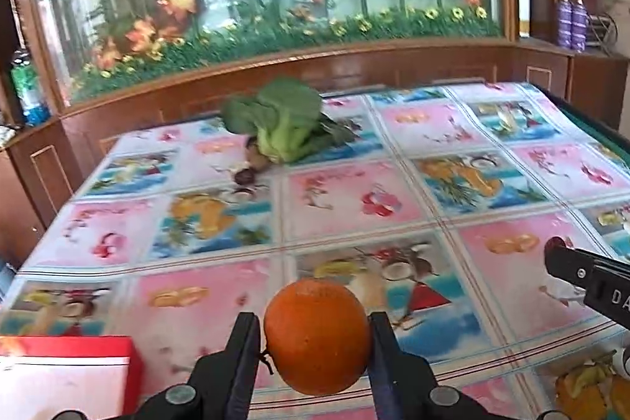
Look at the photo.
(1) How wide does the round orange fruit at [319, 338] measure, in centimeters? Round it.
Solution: 3 cm
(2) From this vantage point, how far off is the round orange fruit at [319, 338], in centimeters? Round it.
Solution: 10 cm
